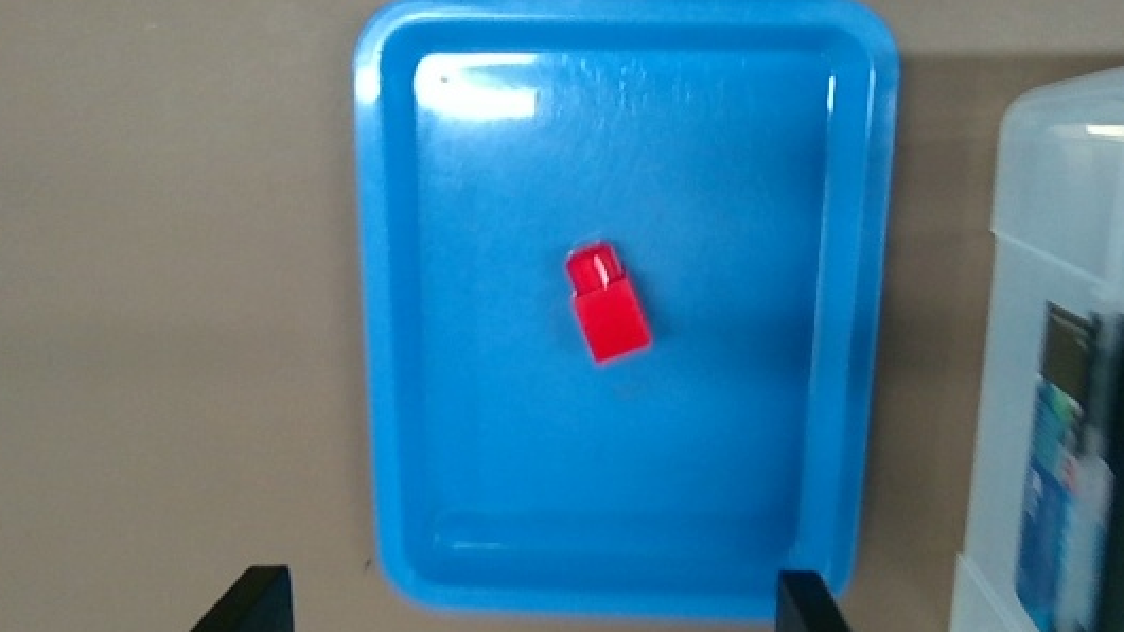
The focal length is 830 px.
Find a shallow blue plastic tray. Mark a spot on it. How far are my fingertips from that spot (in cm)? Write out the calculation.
Where the fingertips would meet: at (534, 618), depth ≈ 16.4 cm
Shallow blue plastic tray: at (709, 134), depth ≈ 42.6 cm
Forward = object depth − fingertip depth = 42.6 − 16.4 = 26.2 cm
Right of the fingertips ≈ 7.4 cm
Down from the fingertips ≈ -15.2 cm
Total distance = √(forward² + right² + down²) = √(26.2² + 7.4² + (-15.2)²) = 31.2 cm
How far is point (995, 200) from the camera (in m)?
0.429
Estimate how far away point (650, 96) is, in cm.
42.3
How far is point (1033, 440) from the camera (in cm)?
37.6
